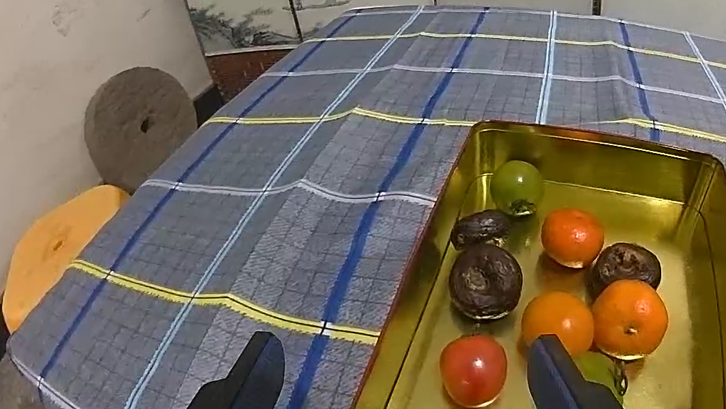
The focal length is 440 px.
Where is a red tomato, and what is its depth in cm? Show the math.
Position in the image: (473, 370)
Edges: (441, 377), (507, 367)
Span in the image = sqrt((507 - 441)^2 + (377 - 367)^2) = 67 px
Actual span: about 3.1 cm
Depth = focal length * actual span / span in the image = 440 * 3.1 / 67 = 20.4 cm
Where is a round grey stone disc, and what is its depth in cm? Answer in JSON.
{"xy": [140, 116], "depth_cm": 133.5}
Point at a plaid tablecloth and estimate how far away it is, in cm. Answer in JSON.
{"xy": [287, 198], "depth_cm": 31.4}
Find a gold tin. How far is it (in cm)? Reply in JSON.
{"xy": [717, 241], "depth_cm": 22.8}
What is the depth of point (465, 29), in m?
0.545
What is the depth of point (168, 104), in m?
1.426
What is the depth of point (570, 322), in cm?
19.4
